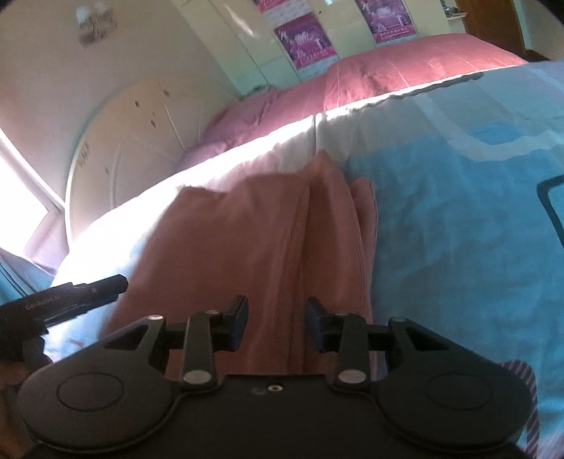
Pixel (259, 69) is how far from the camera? 204.3cm
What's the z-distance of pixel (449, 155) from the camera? 19.8cm
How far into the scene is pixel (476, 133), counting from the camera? 19.3cm
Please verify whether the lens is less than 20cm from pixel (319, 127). no
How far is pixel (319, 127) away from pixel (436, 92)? 18.1cm
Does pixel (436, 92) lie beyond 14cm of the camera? yes
